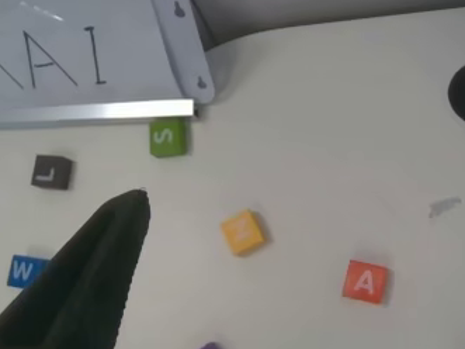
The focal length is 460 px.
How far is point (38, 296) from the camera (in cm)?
9.3
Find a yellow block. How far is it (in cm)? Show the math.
Location: (242, 234)
Opposite edges: (235, 216), (251, 249)
Apparent span = sqrt((251 - 235)**2 + (249 - 216)**2) = 37 px
Real span ~ 3.1 cm
Depth = focal length * real span / apparent span = 460 * 3.1 / 37 = 38.5 cm
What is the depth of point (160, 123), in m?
0.413
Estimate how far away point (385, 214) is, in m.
0.382
